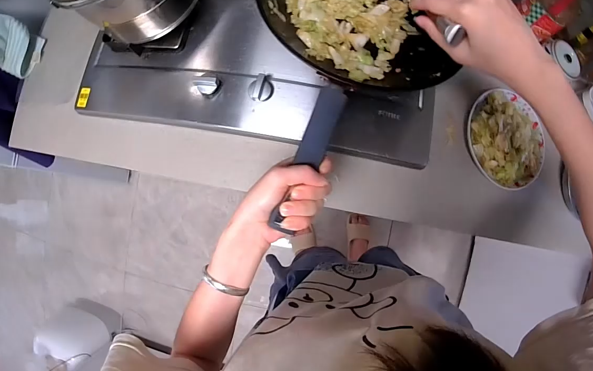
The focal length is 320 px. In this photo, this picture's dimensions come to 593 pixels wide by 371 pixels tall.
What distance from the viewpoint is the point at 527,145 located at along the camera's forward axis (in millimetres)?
504

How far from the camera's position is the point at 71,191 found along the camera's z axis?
1.454m

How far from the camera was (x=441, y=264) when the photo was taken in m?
1.467

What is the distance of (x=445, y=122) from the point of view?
545 millimetres

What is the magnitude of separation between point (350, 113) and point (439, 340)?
1.287 ft

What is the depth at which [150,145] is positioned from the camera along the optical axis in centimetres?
55.5

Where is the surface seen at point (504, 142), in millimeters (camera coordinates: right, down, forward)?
(378, -82, 497)

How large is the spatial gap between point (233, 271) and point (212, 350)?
0.108 metres

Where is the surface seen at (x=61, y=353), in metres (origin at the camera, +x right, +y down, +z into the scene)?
(-1.035, 0.723, 0.994)

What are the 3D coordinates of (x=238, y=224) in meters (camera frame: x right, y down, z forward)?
(-0.058, 0.039, 0.321)

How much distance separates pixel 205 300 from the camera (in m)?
0.344

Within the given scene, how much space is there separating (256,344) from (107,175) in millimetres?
1512

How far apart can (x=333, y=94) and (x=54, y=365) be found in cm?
145.4

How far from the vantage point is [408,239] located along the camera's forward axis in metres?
1.441

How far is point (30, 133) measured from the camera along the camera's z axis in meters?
0.601

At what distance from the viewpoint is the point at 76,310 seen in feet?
4.526
